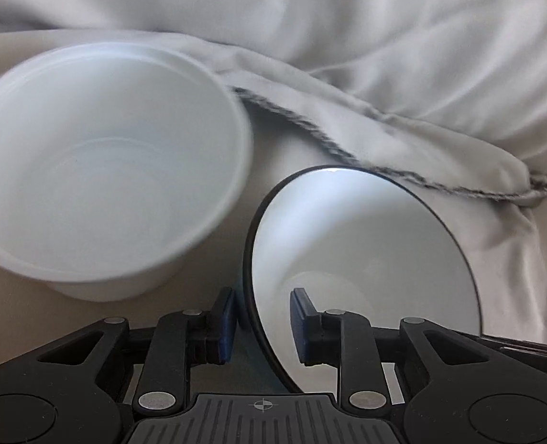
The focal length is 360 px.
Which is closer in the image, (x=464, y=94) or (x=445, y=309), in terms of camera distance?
(x=445, y=309)

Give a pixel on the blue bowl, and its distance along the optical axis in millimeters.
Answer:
[360,273], 200 millimeters

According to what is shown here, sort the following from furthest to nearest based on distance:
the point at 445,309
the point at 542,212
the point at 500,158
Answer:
1. the point at 542,212
2. the point at 500,158
3. the point at 445,309

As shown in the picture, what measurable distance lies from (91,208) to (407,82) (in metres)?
0.317

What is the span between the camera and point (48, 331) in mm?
158

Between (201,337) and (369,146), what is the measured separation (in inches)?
10.24

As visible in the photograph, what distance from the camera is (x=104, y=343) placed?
0.078m

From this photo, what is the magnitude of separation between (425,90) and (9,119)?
0.374 meters

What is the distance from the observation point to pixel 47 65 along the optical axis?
0.154m

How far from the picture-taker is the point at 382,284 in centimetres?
19.7

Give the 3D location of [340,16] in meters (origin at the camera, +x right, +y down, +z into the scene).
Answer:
(0.060, -0.179, 0.272)

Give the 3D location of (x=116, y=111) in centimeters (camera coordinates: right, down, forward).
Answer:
(-9.9, -7.0, 20.4)

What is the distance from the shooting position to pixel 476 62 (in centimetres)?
30.8

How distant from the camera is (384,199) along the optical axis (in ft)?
0.633

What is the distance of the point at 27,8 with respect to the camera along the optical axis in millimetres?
216

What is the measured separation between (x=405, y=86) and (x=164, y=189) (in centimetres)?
26.8

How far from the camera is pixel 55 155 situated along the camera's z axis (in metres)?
0.205

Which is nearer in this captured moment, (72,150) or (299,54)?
(72,150)

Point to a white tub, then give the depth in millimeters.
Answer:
(95, 177), 212 millimeters
